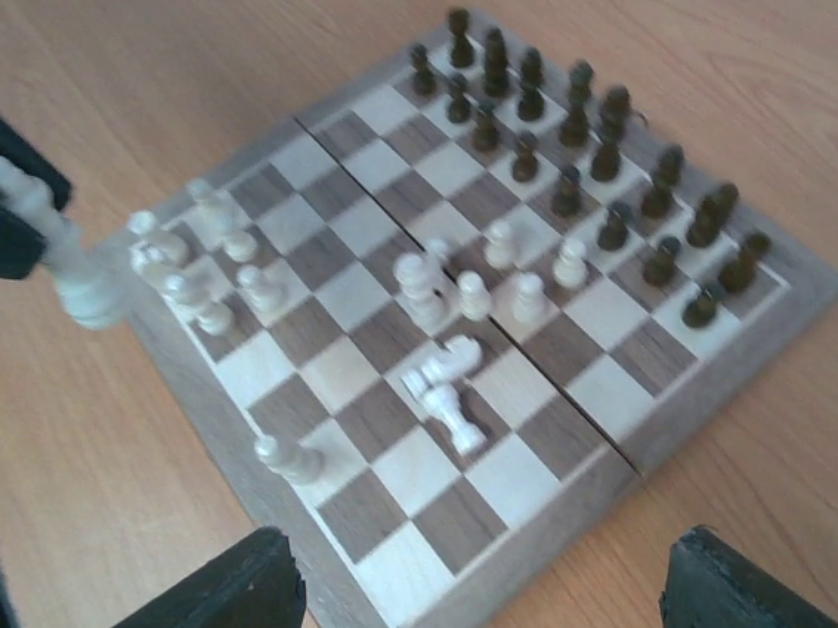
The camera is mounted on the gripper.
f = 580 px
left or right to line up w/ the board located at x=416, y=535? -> Relative to my fingers, the board located at x=416, y=535 is on my left.
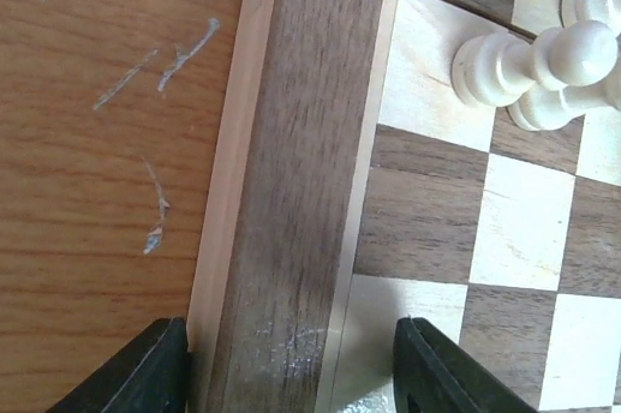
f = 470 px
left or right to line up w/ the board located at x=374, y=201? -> Relative to my fingers, the board located at x=374, y=201 is on my right.
